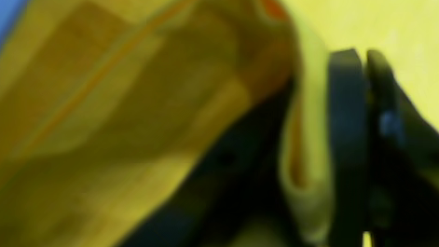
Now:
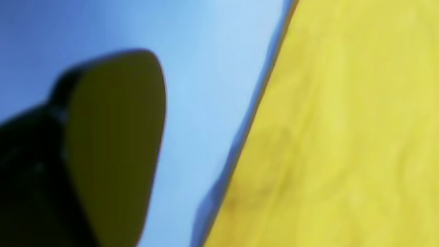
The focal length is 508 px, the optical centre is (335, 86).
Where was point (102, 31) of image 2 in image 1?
out of view
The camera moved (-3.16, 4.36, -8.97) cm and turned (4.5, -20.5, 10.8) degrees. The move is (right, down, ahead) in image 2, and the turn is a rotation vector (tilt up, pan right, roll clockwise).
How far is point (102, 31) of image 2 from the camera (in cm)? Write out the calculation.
Match in image 1: out of view, so can't triangulate
Depth ~ 21.2 cm
